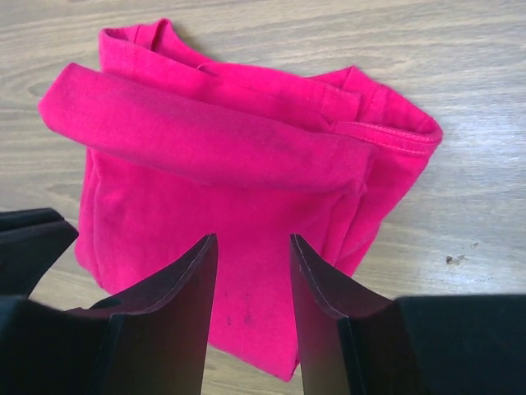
Question: In a straight line, how far is the cloth near (252, 155) from the fingertips? [centimetres] No need to be exact.
Answer: 5

